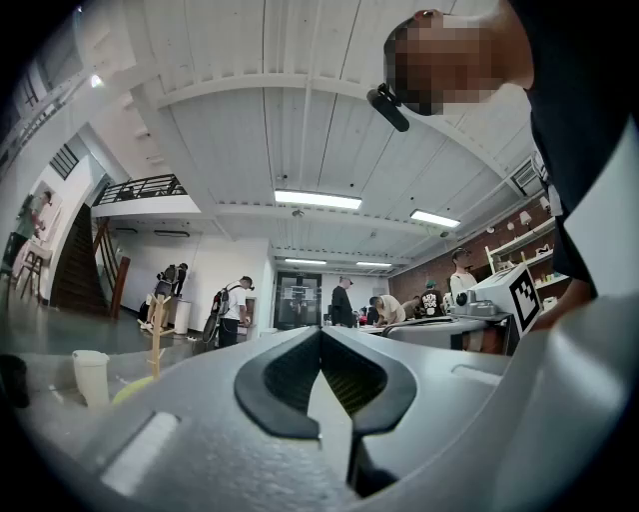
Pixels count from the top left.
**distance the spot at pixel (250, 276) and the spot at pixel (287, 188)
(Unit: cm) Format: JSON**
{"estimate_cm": 239.6}

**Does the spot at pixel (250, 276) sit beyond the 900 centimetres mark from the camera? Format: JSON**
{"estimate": false}

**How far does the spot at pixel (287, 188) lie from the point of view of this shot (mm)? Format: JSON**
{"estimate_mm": 2425}

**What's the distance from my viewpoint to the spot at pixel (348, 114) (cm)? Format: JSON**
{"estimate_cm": 132.0}

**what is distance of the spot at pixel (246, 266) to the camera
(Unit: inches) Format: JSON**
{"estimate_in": 144.8}

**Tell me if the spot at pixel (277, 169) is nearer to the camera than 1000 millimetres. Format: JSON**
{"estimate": false}

